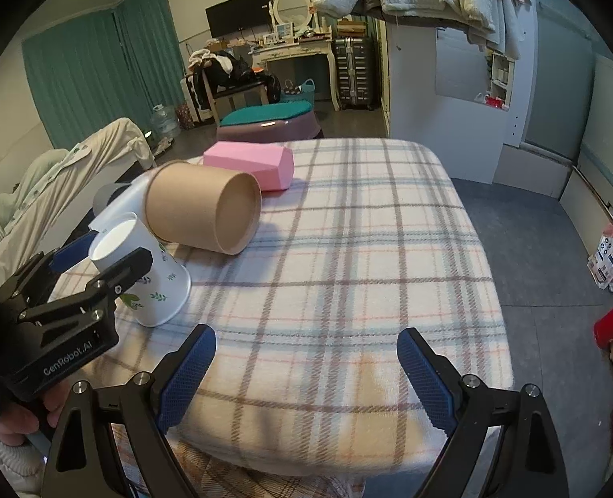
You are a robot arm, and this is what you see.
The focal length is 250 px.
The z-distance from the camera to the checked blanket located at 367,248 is 206 millimeters.
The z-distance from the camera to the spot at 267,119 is 644 millimeters.
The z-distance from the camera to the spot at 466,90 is 759 millimeters.
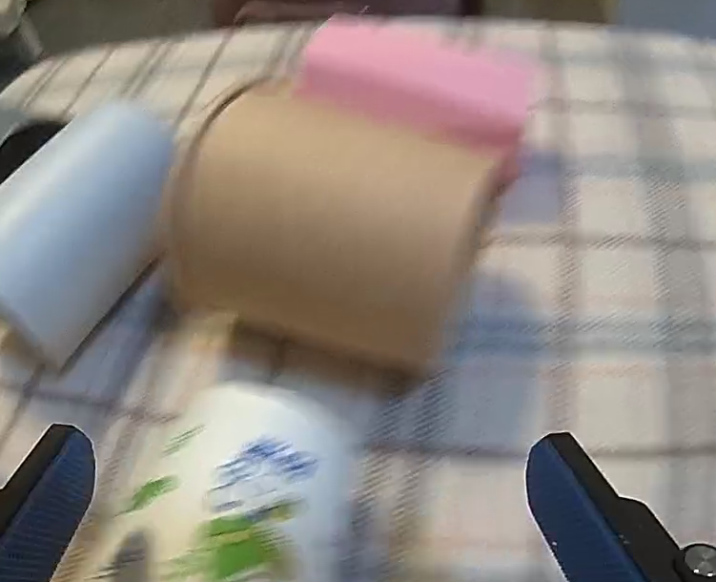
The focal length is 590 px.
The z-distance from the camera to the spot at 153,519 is 125 millimeters.
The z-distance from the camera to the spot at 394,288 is 160 millimeters.
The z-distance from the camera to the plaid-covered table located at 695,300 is 207 millimeters.
